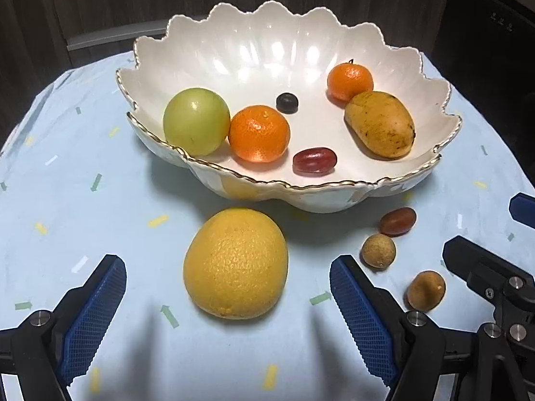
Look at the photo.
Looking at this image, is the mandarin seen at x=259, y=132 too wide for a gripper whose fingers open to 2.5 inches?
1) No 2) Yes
1)
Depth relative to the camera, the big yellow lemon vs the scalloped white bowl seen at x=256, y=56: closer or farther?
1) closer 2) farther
1)
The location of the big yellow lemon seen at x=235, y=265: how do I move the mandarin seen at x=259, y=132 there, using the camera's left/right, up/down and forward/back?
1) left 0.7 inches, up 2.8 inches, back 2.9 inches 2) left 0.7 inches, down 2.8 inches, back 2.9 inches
2)
